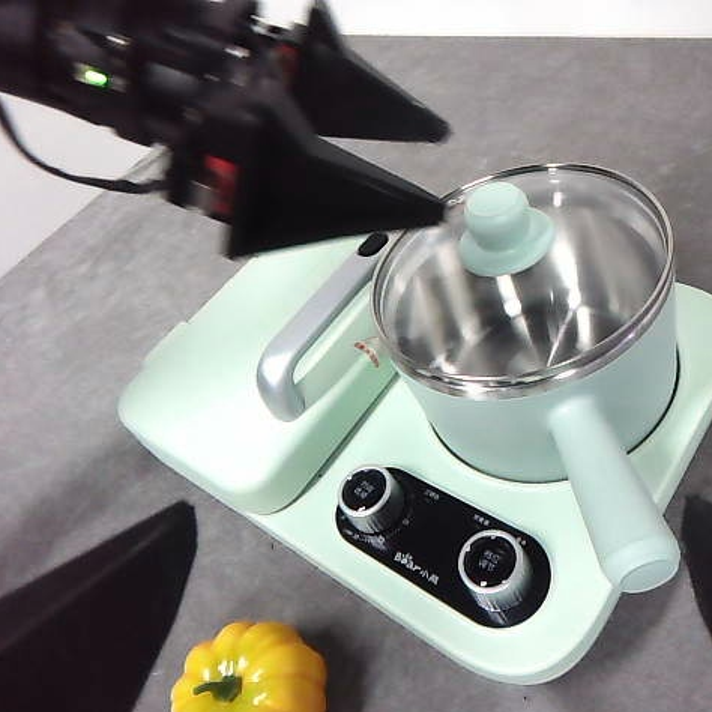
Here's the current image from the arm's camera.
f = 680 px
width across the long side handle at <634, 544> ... 29 mm
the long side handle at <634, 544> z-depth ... 264 mm
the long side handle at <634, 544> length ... 87 mm
